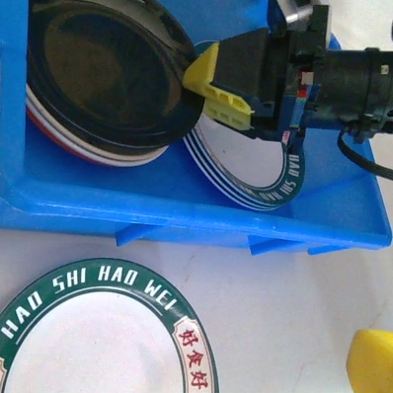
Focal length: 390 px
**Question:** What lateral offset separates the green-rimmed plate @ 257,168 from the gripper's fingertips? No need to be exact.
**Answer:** That's 106 millimetres to the right.

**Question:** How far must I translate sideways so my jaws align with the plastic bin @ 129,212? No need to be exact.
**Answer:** From here, 12 millimetres to the left.

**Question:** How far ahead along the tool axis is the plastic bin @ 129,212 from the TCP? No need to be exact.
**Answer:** Still 103 millimetres.

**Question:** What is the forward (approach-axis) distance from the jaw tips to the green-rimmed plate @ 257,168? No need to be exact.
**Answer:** Still 301 millimetres.

